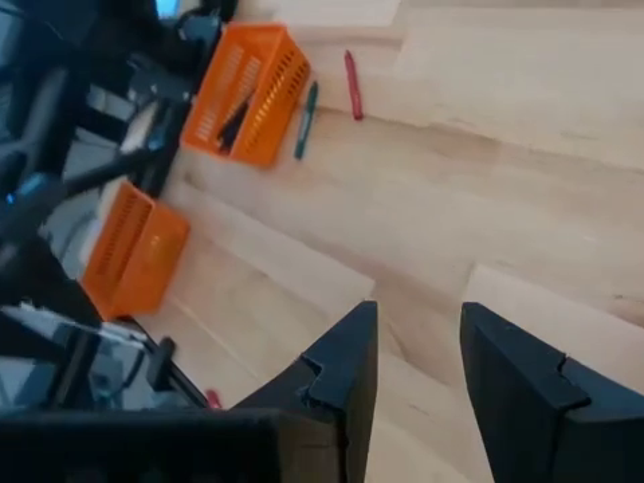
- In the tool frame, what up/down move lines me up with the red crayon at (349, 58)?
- Up 3.1 inches.
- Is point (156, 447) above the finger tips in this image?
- No.
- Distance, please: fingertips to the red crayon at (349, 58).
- Approximately 15.8 inches.
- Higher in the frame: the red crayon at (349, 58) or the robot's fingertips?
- The red crayon at (349, 58).
